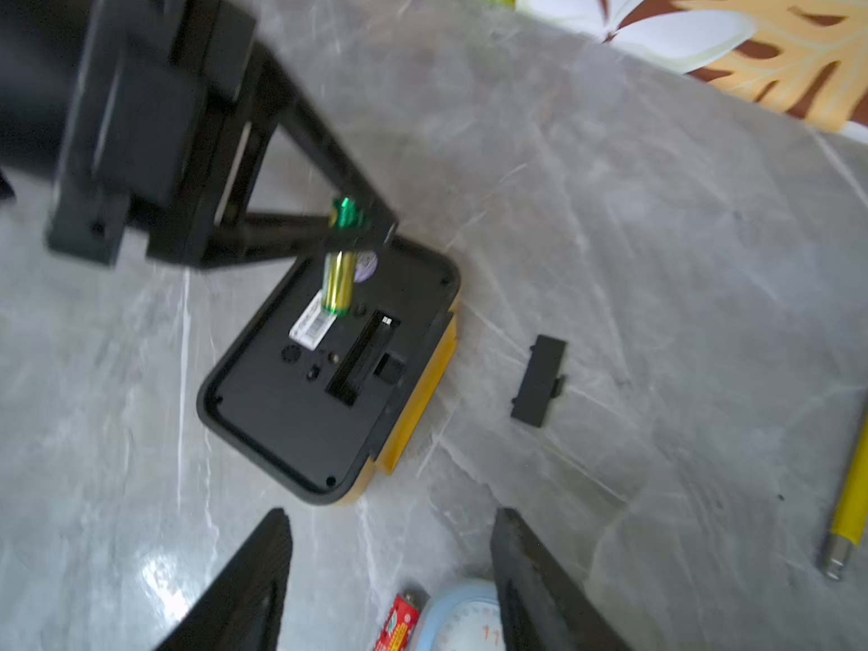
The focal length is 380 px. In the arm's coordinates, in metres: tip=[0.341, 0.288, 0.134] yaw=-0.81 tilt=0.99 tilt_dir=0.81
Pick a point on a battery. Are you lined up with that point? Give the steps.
Battery: at (338, 280)
Where the gripper would land if lowered straight down: (409, 538)
Offset right in the image ≈ -0.026 m
Offset up in the image ≈ 0.093 m
Image right, in the arm's axes = (cos(yaw), sin(yaw)) = (cos(-0.81), sin(-0.81)) = (0.689, -0.724)
Image up, in the arm's axes = (-sin(yaw), cos(yaw)) = (0.724, 0.689)
Move = offset right × image right + offset up × image up = -0.026 × (0.689, -0.724) + 0.093 × (0.724, 0.689) = (0.049, 0.083) m
Goal = tip + move = (0.341, 0.288) + (0.049, 0.083) = (0.390, 0.371) m
Distance to move = √(0.049² + 0.083²) = 0.096 m
Lined up (within 0.02 m)? 0.096 ≥ 0.02, so no
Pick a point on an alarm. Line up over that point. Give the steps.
Alarm: at (277, 420)
Where the gripper would land if lowered straight down: (409, 538)
Offset right in the image ≈ -0.067 m
Offset up in the image ≈ 0.050 m
Image right, in the arm's axes = (cos(yaw), sin(yaw)) = (cos(-0.81), sin(-0.81)) = (0.689, -0.724)
Image up, in the arm's axes = (-sin(yaw), cos(yaw)) = (0.724, 0.689)
Move = offset right × image right + offset up × image up = -0.067 × (0.689, -0.724) + 0.050 × (0.724, 0.689) = (-0.010, 0.083) m
Goal = tip + move = (0.341, 0.288) + (-0.010, 0.083) = (0.331, 0.371) m
Distance to move = √((-0.010)² + 0.083²) = 0.084 m
Lined up before moving (within 0.02 m)? 0.084 ≥ 0.02, so no
